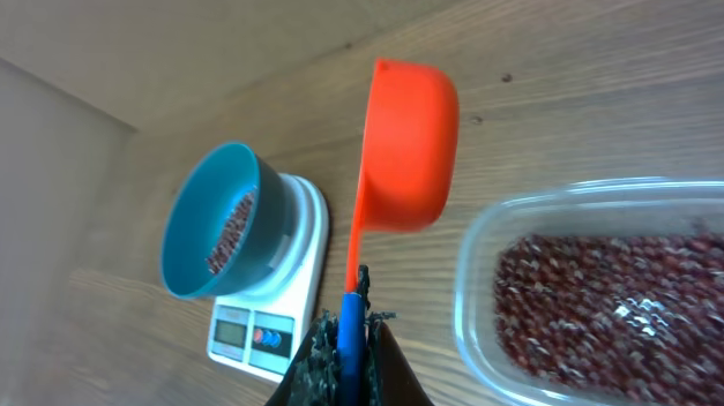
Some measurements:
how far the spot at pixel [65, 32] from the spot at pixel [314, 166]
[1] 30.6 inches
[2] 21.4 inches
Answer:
2
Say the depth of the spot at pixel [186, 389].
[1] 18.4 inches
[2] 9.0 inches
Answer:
1
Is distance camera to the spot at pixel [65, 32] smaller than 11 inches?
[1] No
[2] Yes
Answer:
1
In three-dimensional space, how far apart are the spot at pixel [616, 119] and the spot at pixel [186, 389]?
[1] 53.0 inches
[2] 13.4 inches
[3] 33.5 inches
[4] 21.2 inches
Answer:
4
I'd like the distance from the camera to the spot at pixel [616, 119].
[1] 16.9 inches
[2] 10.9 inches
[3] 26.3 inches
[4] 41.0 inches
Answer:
2
